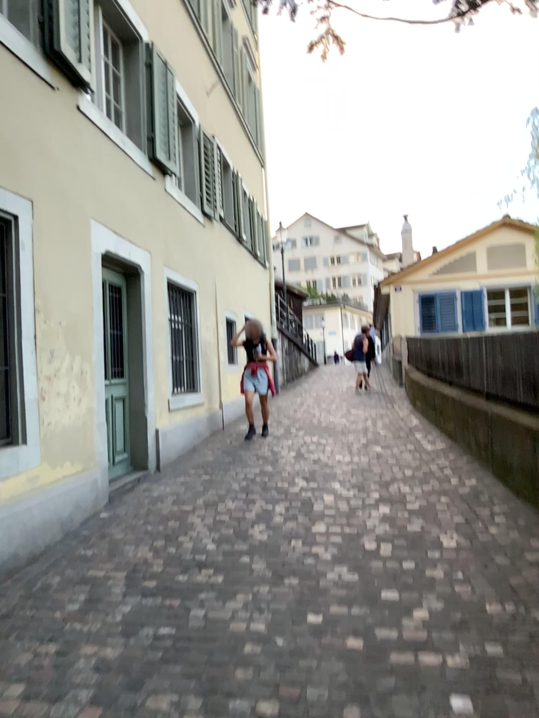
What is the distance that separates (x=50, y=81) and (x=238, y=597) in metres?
3.58

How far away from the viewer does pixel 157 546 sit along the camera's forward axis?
390 centimetres

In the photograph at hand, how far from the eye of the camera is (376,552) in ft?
12.6

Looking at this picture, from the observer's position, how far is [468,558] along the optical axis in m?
3.56

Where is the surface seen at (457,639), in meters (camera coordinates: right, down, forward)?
(0.82, 1.25, 2.58)

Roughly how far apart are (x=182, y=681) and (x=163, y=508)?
2.50 meters

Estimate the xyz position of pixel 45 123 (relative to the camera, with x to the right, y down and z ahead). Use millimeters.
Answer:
(-1517, -1549, 4055)

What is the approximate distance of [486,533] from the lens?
401 centimetres

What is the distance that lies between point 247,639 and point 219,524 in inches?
67.4

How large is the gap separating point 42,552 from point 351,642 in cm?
213

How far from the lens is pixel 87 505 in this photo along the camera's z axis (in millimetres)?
4535

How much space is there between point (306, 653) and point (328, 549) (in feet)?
4.17

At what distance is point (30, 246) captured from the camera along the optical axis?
384 cm

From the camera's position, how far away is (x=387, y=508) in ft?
15.9

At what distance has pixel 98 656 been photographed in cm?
257

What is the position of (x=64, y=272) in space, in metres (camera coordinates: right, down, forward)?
(-1.47, -0.57, 4.31)

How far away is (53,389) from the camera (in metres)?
4.11
